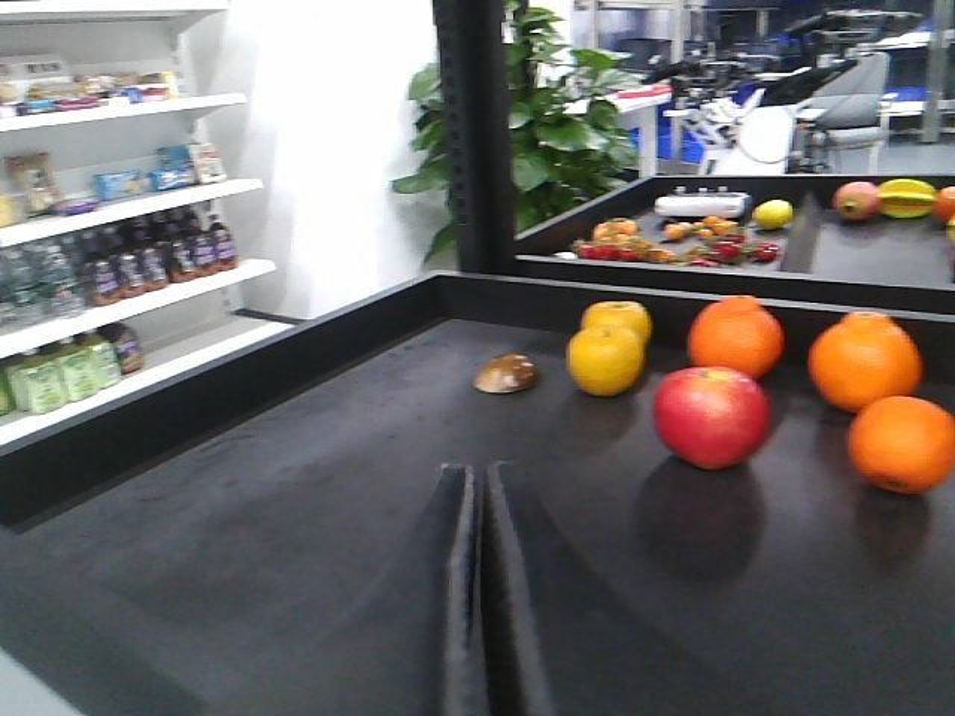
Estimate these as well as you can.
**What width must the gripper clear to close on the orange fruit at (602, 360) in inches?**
3

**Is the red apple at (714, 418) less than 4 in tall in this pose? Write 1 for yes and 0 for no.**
1

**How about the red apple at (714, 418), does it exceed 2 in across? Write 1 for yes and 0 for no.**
1

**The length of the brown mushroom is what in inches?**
3

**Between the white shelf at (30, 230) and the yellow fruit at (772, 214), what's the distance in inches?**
78

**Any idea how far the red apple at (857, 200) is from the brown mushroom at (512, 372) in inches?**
36

